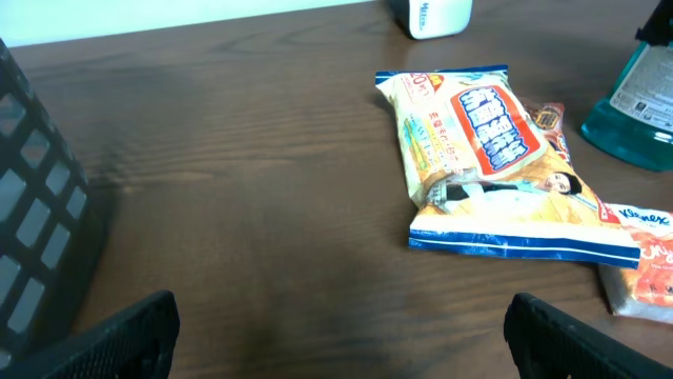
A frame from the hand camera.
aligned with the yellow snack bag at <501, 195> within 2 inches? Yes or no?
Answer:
No
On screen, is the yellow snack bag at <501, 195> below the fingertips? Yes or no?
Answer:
No
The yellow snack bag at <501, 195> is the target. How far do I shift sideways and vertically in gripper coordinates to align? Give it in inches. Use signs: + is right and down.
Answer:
[4.0, 0.9]
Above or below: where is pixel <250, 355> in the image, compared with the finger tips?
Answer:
Below
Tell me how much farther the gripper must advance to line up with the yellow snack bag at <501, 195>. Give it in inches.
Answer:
4.6
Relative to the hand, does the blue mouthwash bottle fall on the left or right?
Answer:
right
